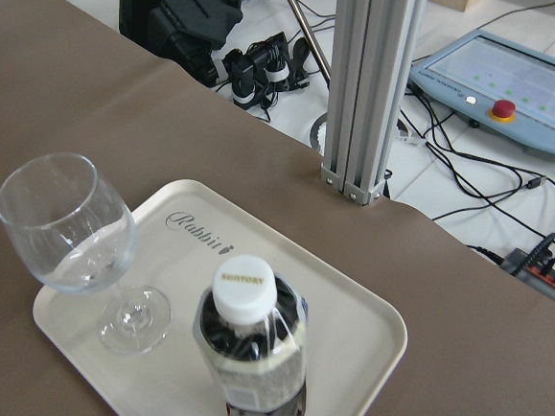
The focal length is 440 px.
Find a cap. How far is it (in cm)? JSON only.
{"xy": [244, 293], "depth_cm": 24.0}
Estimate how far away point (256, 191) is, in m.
0.520
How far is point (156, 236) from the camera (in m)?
0.483
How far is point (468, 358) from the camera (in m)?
0.377
